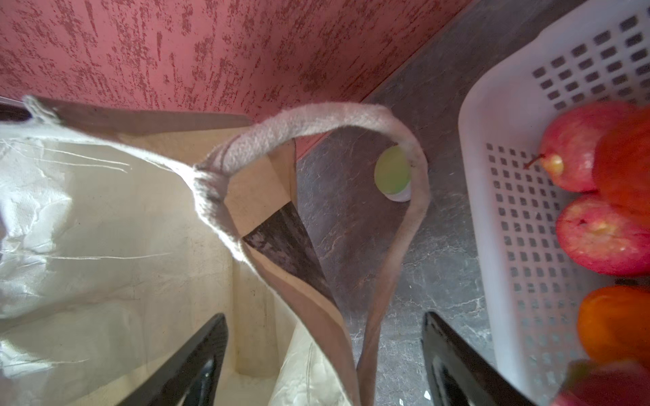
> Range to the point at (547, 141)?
Approximately 18.4 centimeters
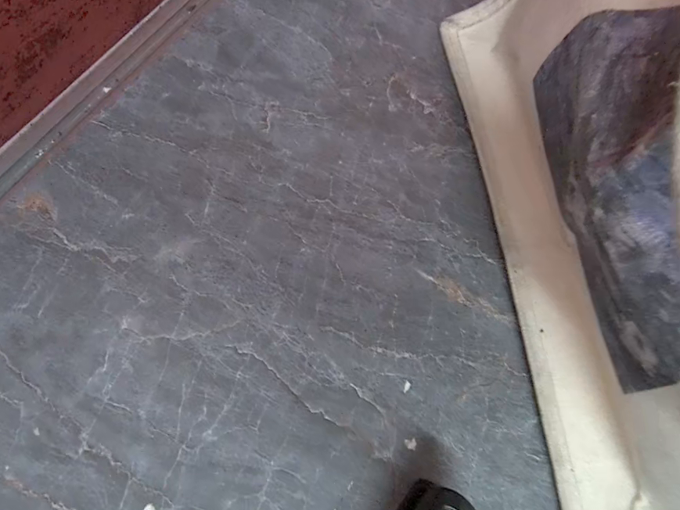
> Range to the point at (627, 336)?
Approximately 22.2 centimeters
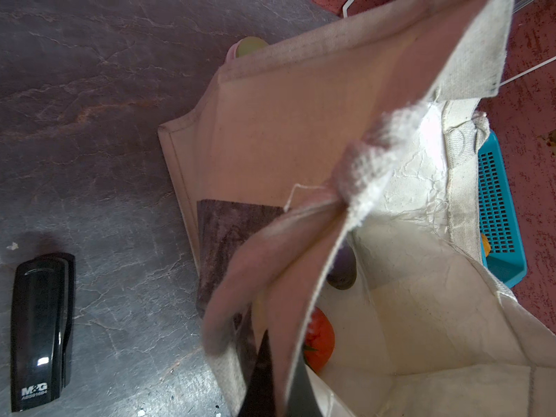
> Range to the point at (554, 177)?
Approximately 55.1 centimeters
